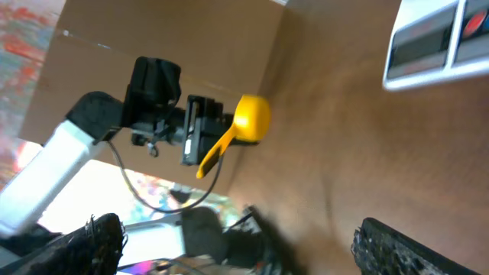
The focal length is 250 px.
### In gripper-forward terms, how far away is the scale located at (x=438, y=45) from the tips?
About 16.5 cm

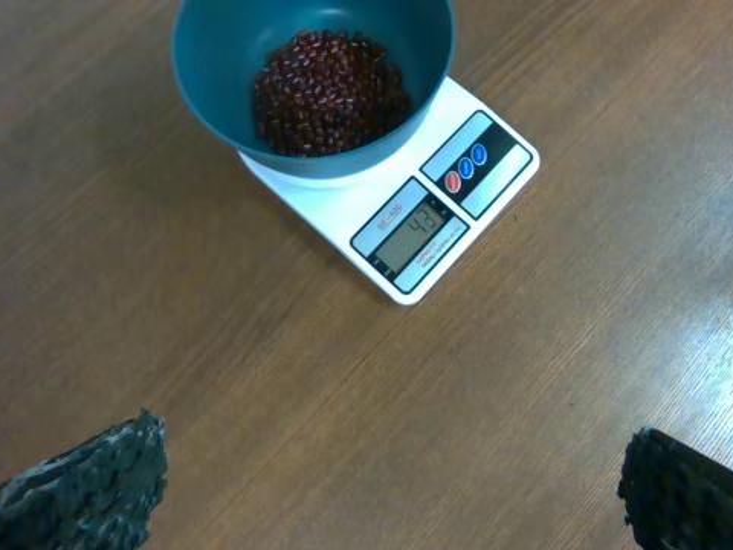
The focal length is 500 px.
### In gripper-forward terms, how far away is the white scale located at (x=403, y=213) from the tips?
About 26.3 cm

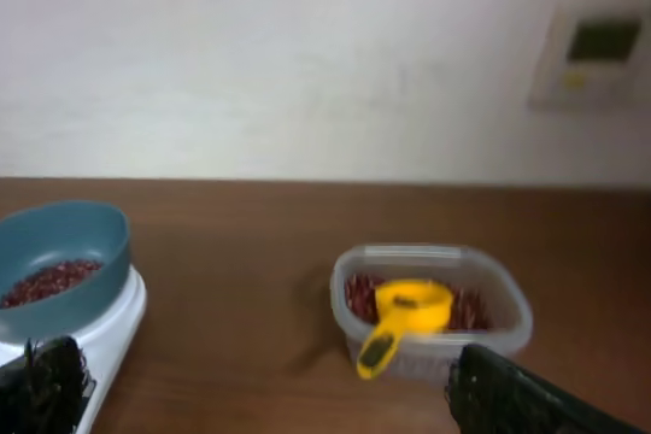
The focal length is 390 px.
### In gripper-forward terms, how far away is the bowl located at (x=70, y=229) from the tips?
About 32.2 cm

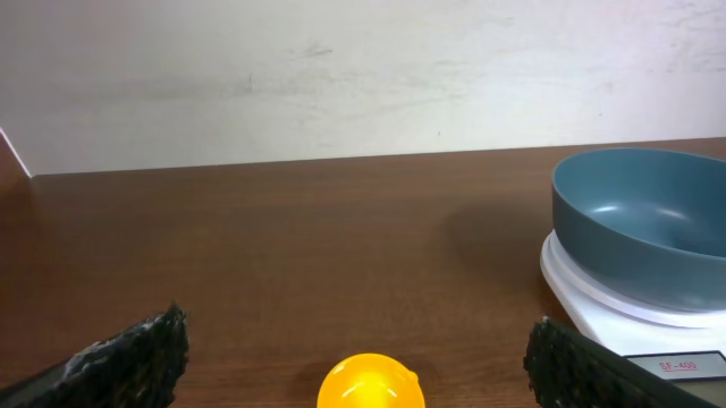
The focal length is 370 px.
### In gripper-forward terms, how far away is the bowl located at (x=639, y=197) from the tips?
About 25.0 cm

